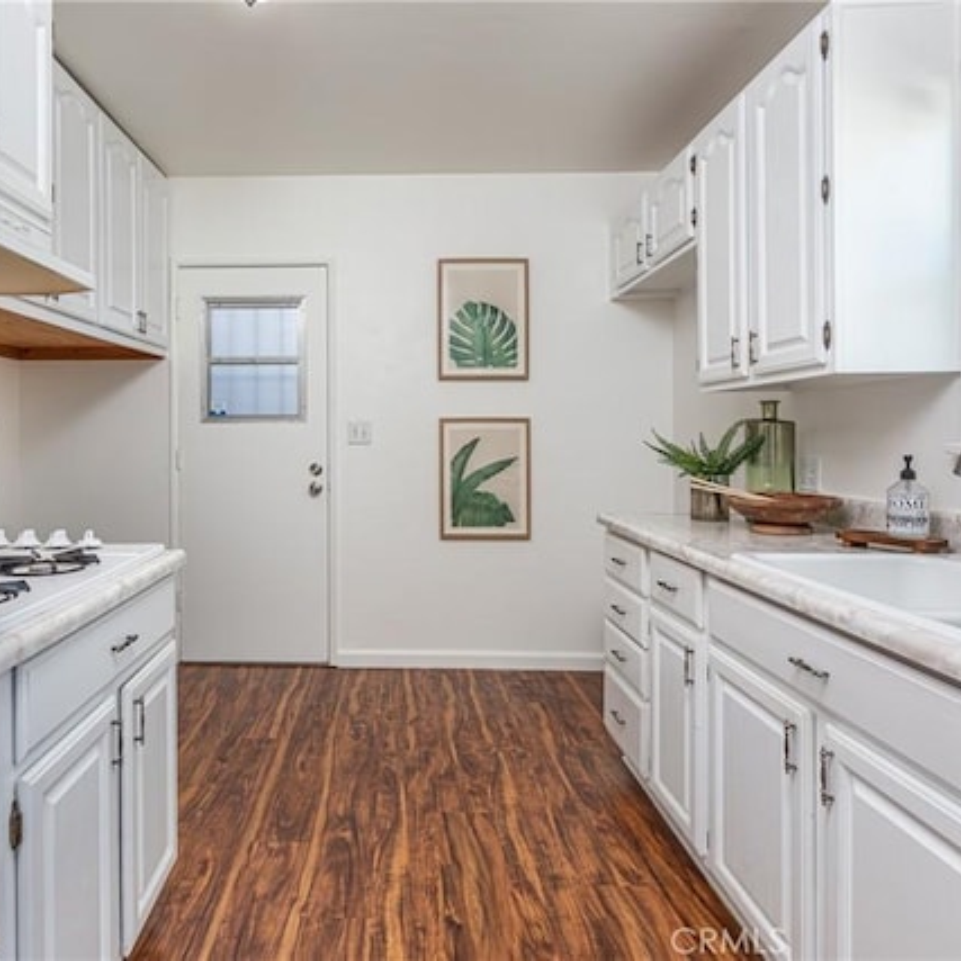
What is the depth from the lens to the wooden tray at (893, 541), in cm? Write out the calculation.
Opposite edges: (836, 536), (950, 546)
Actual size parallel to the image plane ≈ 27.7 cm
Size in pixels = √((950 - 836)² + (546 - 536)²) = 114 px
Focal length ≈ 730 px
Depth = focal length × actual size / size in pixels = 730 × 27.7 / 114 = 177.4 cm
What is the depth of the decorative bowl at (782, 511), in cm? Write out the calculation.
Opposite edges: (727, 503), (839, 505)
Actual size parallel to the image plane ≈ 32.6 cm
Size in pixels = √((839 - 727)² + (505 - 503)²) = 112 px
Depth = focal length × actual size / size in pixels = 730 × 32.6 / 112 = 212.5 cm
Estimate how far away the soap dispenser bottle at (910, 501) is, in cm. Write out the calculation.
Opposite edges: (907, 454), (907, 539)
Actual size parallel to the image plane ≈ 21.0 cm
Size in pixels = 539 - 454 = 85 px
Depth = focal length × actual size / size in pixels = 730 × 21.0 / 85 = 180.4 cm
